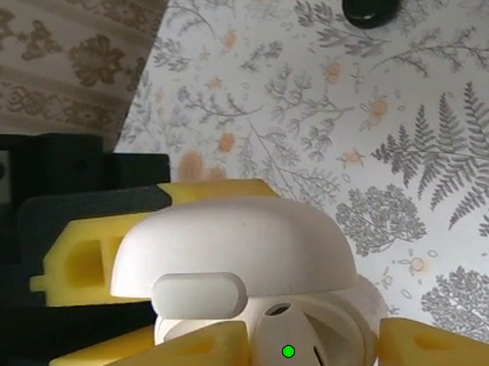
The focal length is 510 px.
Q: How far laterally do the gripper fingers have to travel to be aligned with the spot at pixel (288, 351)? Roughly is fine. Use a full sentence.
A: The lateral offset of the spot at pixel (288, 351) from the gripper fingertips is 4 millimeters left.
